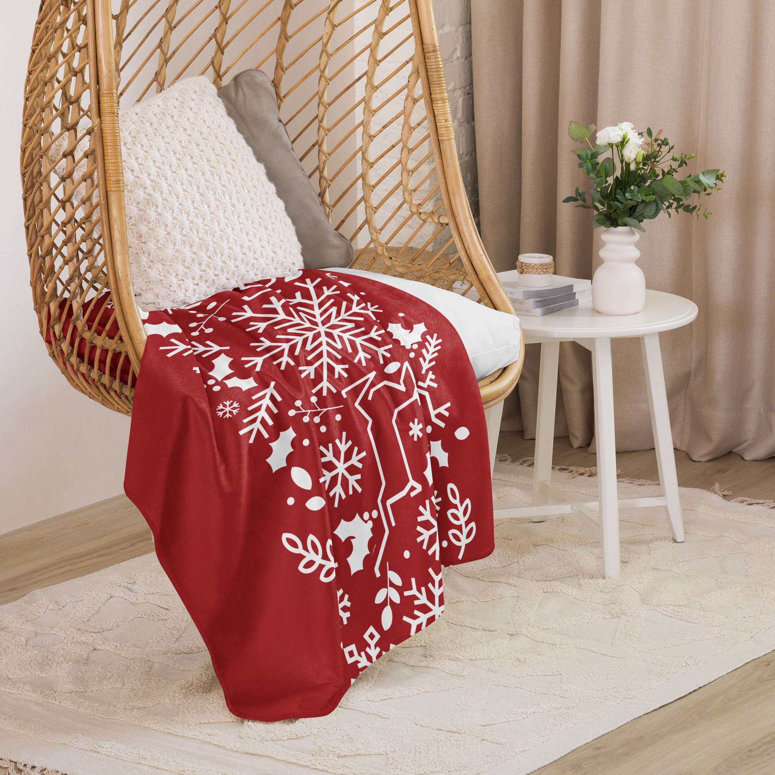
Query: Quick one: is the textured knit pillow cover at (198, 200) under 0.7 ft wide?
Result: no
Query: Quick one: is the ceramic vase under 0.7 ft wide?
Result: yes
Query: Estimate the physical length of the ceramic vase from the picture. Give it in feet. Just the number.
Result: 0.6
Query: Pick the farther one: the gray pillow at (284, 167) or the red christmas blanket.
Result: gray pillow
